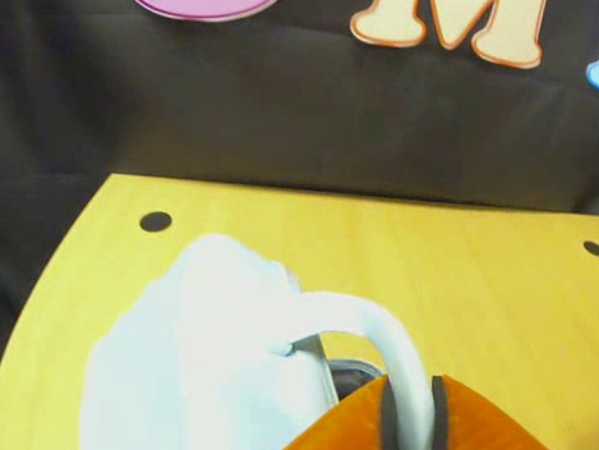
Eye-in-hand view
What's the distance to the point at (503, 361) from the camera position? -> around 46.5 cm
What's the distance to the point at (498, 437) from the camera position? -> around 8.8 cm
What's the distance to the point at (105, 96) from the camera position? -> around 63.2 cm
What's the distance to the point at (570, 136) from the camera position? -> around 65.5 cm
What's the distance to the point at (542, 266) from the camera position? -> around 63.4 cm
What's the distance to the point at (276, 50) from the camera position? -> around 57.2 cm
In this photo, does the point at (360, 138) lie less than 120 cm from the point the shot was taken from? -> yes
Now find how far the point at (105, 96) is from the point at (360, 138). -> around 46.8 cm
